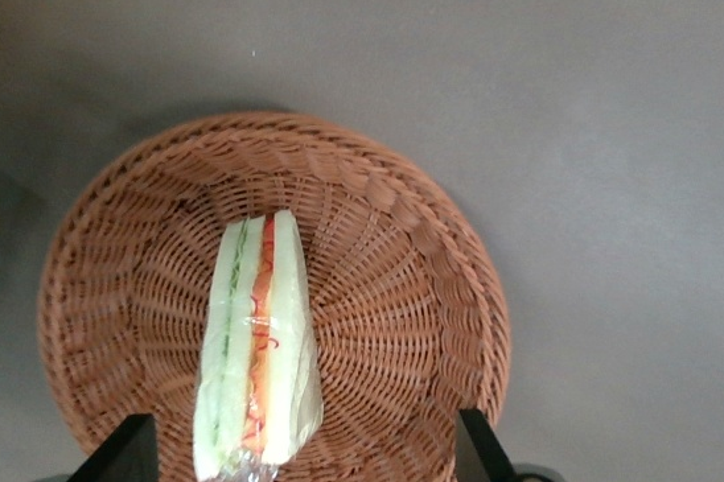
Query: If the robot picked up the reddish-brown wicker basket at <400, 252>, would it need to carry it left or right to reach the sandwich?
Result: left
Query: Toward the sandwich, does the reddish-brown wicker basket at <400, 252> need to move up or down in the image?
Result: down
